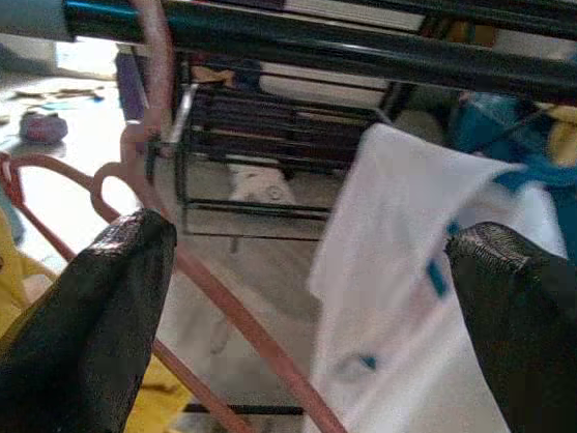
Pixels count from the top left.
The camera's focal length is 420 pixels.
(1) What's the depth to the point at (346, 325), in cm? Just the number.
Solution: 37.5
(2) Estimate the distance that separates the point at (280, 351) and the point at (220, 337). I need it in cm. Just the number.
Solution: 89.6
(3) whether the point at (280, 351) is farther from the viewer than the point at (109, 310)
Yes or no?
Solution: Yes.
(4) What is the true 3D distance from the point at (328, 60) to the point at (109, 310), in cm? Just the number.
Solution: 13.3
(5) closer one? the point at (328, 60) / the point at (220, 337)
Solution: point at (328, 60)
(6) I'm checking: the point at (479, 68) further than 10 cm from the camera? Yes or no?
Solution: Yes.
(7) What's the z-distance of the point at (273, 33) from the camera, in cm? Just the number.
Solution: 15.7
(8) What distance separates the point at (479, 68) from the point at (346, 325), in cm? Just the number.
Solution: 25.9
